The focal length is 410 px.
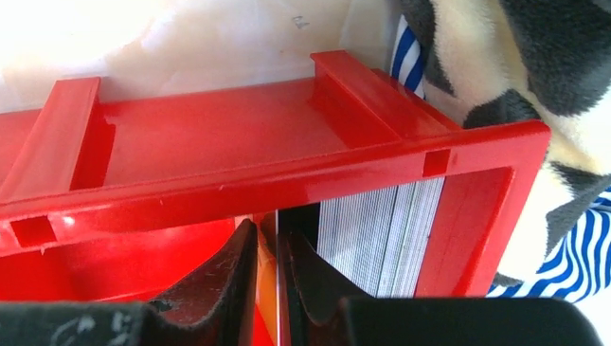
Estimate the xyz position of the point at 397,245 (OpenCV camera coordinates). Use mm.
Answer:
(31, 25, 142)

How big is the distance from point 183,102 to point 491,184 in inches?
4.03

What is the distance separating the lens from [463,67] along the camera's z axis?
130mm

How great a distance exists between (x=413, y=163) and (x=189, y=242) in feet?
0.362

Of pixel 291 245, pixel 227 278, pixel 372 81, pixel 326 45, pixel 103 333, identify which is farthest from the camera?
pixel 326 45

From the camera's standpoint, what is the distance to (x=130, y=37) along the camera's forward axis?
0.134m

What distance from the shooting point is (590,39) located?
9.2 cm

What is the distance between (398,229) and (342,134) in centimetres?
4.1

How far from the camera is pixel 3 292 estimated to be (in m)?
0.102

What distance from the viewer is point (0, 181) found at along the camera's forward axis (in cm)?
9.3

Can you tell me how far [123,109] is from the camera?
138 mm

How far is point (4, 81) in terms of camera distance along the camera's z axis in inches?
5.05

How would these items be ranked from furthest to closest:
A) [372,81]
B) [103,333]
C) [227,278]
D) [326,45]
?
[326,45] → [372,81] → [227,278] → [103,333]

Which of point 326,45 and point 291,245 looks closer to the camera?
point 291,245

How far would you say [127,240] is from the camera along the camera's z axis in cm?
16.3

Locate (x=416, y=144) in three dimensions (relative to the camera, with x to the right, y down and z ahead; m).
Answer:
(0.026, -0.007, 0.099)

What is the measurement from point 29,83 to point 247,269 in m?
0.099

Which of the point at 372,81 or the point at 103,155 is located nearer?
the point at 103,155

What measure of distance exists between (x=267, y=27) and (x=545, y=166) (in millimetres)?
106

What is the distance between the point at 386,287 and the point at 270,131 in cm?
7.4

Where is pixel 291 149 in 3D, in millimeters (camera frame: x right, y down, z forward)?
(-4, -6, 111)

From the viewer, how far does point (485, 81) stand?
12.9cm
